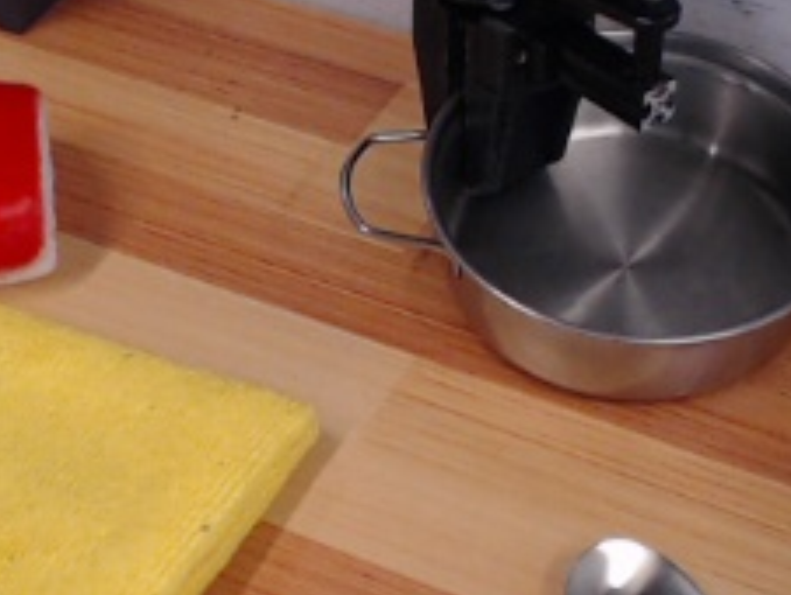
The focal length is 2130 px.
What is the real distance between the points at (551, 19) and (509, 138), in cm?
3.1
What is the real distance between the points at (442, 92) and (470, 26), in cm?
1.7
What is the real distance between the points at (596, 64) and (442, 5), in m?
0.04
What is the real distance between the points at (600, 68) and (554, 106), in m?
0.04
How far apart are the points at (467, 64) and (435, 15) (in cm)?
1.8
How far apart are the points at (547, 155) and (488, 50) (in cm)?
4.3
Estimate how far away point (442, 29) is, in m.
0.49
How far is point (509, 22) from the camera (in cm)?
47.4
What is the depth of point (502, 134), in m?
0.49
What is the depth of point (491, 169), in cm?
50.1
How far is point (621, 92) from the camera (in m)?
0.47
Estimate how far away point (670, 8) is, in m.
0.45
